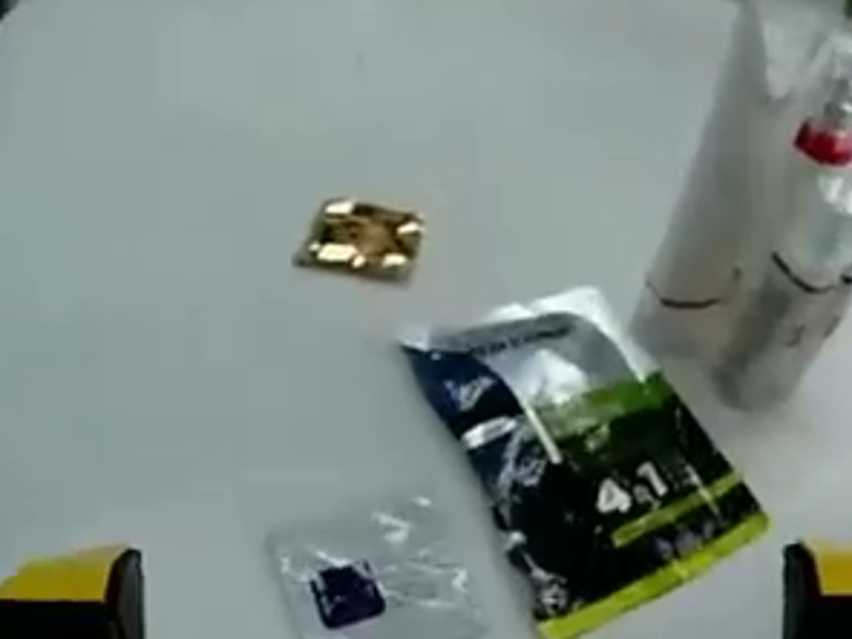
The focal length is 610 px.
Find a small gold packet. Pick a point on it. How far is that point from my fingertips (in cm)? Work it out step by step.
Where the fingertips would meet: at (431, 530), depth ≈ 12.4 cm
Small gold packet: at (364, 240), depth ≈ 33.9 cm
Ahead = object depth − fingertip depth = 33.9 − 12.4 = 21.5 cm
Right of the fingertips ≈ -4.2 cm
Down from the fingertips ≈ -8.1 cm
Total distance = √(ahead² + right² + down²) = √(21.5² + (-4.2)² + (-8.1)²) = 23.4 cm
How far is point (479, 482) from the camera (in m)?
0.234
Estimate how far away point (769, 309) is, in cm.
24.5
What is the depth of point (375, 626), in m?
0.187
